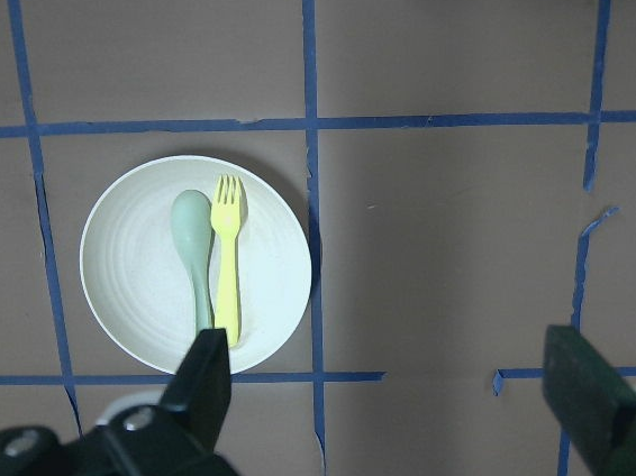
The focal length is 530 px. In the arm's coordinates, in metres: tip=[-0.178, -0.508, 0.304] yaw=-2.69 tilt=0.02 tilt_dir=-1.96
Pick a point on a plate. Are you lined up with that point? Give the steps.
Plate: pixel (134, 278)
Spot straight below the gripper: (363, 192)
Offset right in the picture ≈ -0.207 m
Offset up in the picture ≈ -0.076 m
Picture right, in the arm's axes = (cos(yaw), sin(yaw)) = (cos(-2.69), sin(-2.69)) = (-0.900, -0.436)
Picture up, in the arm's axes = (-sin(yaw), cos(yaw)) = (0.436, -0.900)
Move = offset right × picture right + offset up × picture up = -0.207 × (-0.900, -0.436) + (-0.076) × (0.436, -0.900) = (0.153, 0.159) m
New position = tip + move = (-0.178, -0.508) + (0.153, 0.159) = (-0.025, -0.349) m
Distance to move = √(0.153² + 0.159²) = 0.221 m
Lined up (within 0.02 m)? 0.221 ≥ 0.02, so no
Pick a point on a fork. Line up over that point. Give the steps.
Fork: pixel (227, 208)
Spot straight below the gripper: (363, 192)
Offset right in the picture ≈ -0.116 m
Offset up in the picture ≈ -0.009 m
Picture right, in the arm's axes = (cos(yaw), sin(yaw)) = (cos(-2.69), sin(-2.69)) = (-0.900, -0.436)
Picture up, in the arm's axes = (-sin(yaw), cos(yaw)) = (0.436, -0.900)
Move = offset right × picture right + offset up × picture up = -0.116 × (-0.900, -0.436) + (-0.009) × (0.436, -0.900) = (0.100, 0.059) m
New position = tip + move = (-0.178, -0.508) + (0.100, 0.059) = (-0.078, -0.449) m
Distance to move = √(0.100² + 0.059²) = 0.116 m
Lined up before moving (within 0.02 m)? 0.116 ≥ 0.02, so no
